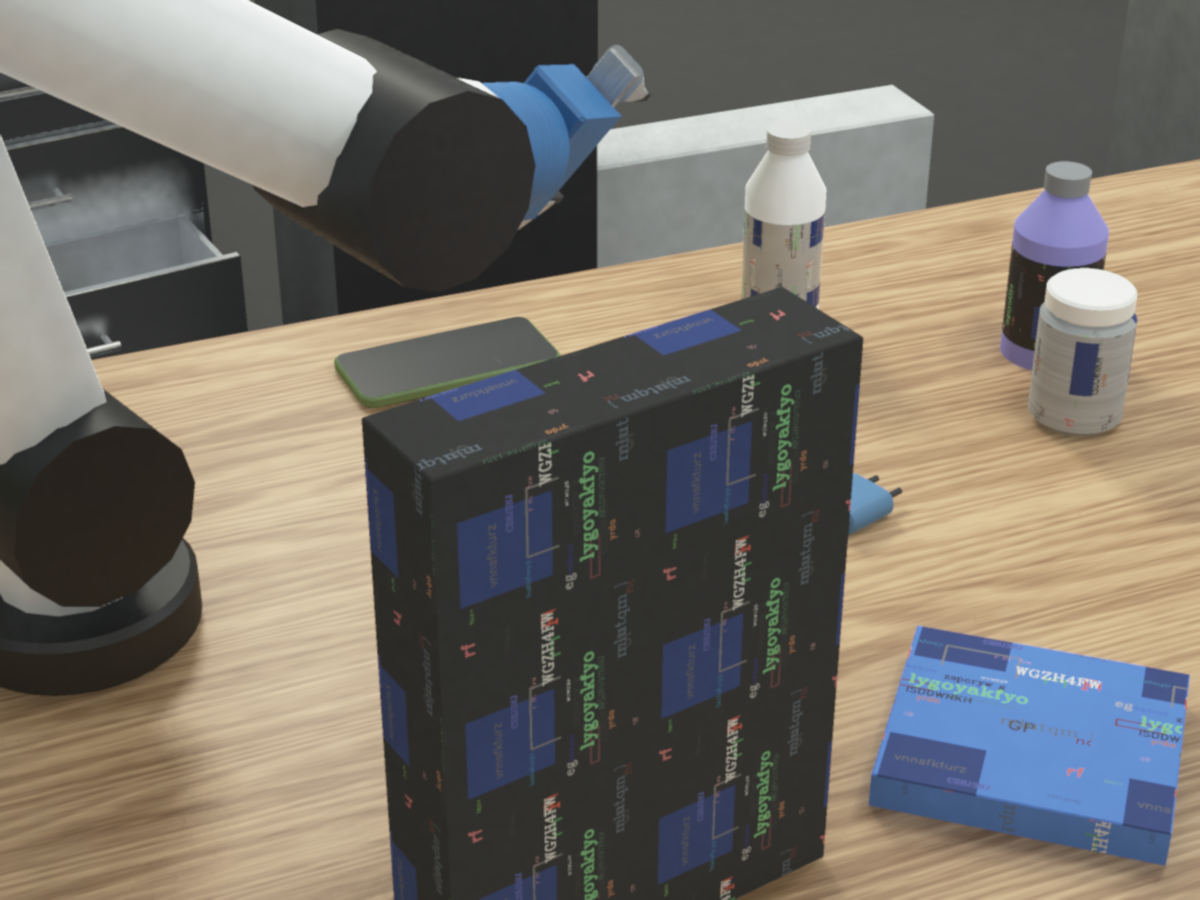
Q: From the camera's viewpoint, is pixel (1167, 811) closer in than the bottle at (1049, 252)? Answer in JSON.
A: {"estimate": true}
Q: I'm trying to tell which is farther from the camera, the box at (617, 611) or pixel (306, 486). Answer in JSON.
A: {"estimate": "pixel (306, 486)"}
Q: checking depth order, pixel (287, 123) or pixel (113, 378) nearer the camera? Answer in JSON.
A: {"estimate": "pixel (287, 123)"}
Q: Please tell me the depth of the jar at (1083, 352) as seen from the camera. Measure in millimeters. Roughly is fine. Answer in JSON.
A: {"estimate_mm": 1310}
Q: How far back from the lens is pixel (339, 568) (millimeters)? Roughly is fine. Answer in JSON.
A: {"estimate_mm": 1218}
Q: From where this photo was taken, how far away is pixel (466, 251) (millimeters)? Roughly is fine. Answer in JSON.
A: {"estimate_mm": 1060}
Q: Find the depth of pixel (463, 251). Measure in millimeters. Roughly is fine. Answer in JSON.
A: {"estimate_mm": 1059}
